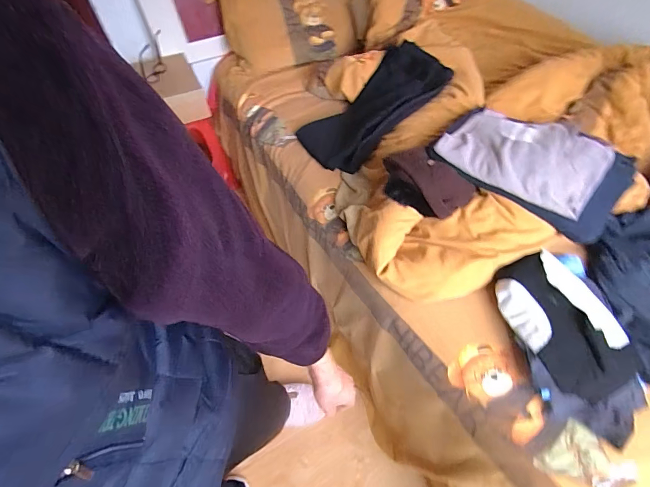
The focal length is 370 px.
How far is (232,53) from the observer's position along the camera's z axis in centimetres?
152.4

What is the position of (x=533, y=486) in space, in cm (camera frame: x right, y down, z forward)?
(39.3, 45.7, 65.9)

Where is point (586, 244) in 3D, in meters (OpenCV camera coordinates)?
(0.644, 0.002, 0.850)

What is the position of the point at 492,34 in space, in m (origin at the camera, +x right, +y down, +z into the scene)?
(0.697, -0.865, 1.465)

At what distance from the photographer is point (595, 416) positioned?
656mm

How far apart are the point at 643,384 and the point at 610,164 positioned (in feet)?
1.680

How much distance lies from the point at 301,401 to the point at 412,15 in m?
1.327

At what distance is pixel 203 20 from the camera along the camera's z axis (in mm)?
1427

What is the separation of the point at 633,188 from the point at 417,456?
892 mm

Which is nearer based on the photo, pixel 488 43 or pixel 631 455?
pixel 631 455

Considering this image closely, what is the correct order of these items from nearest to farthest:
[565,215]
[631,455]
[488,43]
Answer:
[631,455]
[565,215]
[488,43]

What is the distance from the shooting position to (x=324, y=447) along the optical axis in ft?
3.731

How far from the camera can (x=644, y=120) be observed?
3.227 feet

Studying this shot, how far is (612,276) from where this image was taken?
82.3 cm

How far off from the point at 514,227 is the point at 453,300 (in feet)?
0.762

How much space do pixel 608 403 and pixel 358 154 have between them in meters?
0.869

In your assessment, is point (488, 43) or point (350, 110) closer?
point (350, 110)

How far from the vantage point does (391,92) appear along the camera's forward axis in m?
1.173

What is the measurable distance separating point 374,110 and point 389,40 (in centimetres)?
30.2

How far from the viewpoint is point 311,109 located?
135.9 cm

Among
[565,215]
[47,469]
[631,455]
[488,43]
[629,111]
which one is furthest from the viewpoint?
[488,43]

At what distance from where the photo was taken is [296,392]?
1.174 metres

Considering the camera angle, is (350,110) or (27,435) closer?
(27,435)
